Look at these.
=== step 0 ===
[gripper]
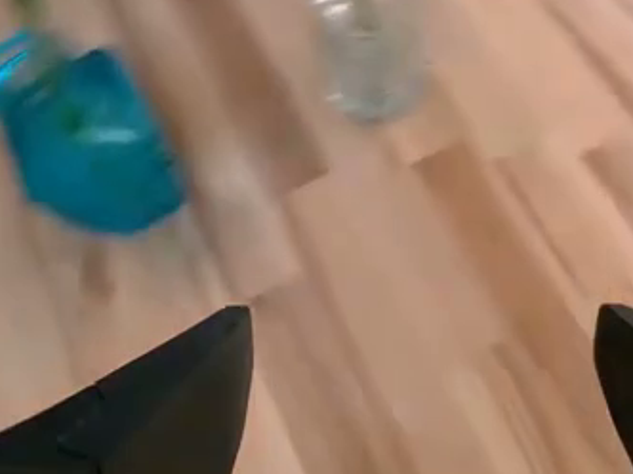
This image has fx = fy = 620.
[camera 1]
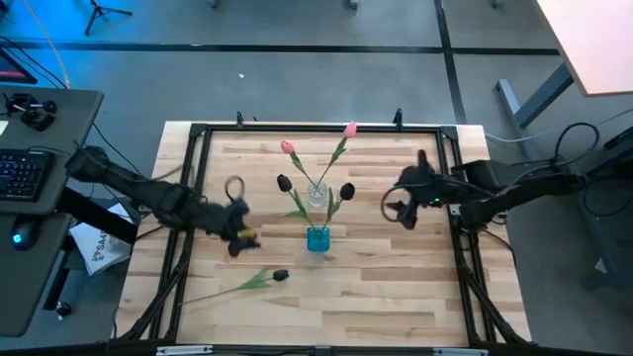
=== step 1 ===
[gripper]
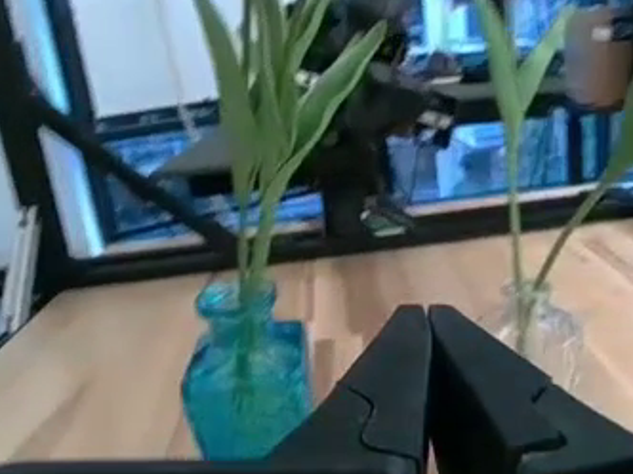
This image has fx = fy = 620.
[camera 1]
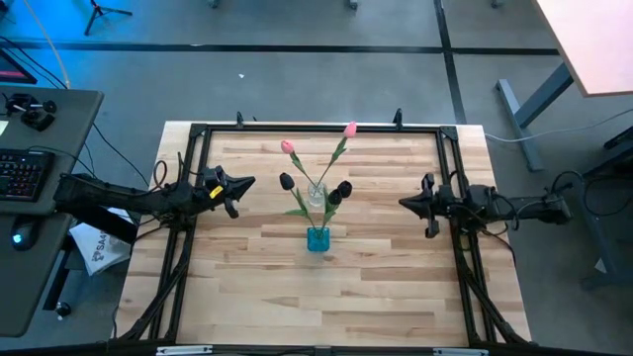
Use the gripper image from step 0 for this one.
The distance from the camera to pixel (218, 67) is 42.4 centimeters.
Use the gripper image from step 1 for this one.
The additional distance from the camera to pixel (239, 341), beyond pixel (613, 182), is 4.5 centimeters.
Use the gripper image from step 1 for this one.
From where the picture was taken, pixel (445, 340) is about 8.9 centimeters away.
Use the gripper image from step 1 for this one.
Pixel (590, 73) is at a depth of 236.3 centimeters.
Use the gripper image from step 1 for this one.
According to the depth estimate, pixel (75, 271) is 78.8 centimeters from the camera.
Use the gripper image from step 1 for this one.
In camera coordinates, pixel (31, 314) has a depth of 73.4 centimeters.
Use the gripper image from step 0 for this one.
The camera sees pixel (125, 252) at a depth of 38.5 centimeters.
